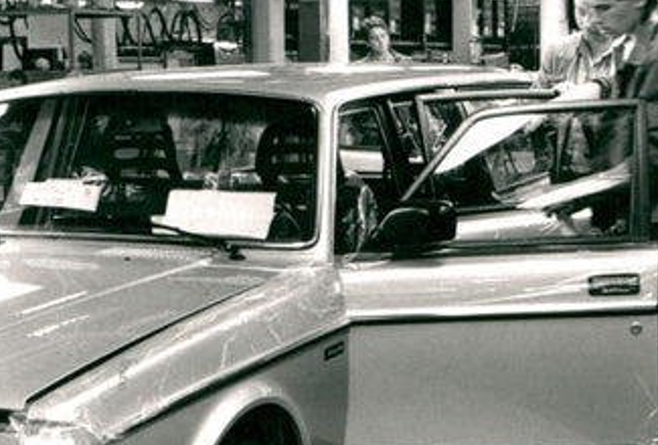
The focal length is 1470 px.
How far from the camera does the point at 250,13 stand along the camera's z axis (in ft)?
49.0

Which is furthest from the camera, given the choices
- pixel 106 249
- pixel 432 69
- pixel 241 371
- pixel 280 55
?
pixel 280 55

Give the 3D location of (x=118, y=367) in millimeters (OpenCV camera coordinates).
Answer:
(-492, 338, 3412)

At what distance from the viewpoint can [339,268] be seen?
4.42 meters

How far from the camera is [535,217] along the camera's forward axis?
17.1 ft

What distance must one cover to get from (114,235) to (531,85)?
255 cm

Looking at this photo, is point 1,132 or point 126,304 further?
point 1,132

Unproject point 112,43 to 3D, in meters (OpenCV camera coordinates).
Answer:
(-1.98, -1.63, 13.32)

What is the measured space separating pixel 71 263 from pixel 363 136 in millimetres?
1149

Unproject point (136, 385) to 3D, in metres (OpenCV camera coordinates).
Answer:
(-0.45, 0.38, 3.40)

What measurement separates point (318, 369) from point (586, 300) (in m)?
0.88

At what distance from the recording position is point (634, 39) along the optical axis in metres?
5.15

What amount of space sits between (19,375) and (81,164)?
1.54 metres

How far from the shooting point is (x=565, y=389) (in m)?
4.51

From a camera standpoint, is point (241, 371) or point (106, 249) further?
point (106, 249)

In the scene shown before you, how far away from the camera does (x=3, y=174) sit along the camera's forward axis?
16.1ft

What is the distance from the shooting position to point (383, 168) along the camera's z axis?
5.16m

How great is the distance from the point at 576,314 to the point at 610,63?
174 inches

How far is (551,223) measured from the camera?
17.1 ft

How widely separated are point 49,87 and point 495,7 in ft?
61.4

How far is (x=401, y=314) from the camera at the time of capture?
4.42 meters

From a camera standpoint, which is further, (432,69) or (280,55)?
(280,55)

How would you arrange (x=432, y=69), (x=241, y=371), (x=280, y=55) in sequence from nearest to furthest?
1. (x=241, y=371)
2. (x=432, y=69)
3. (x=280, y=55)
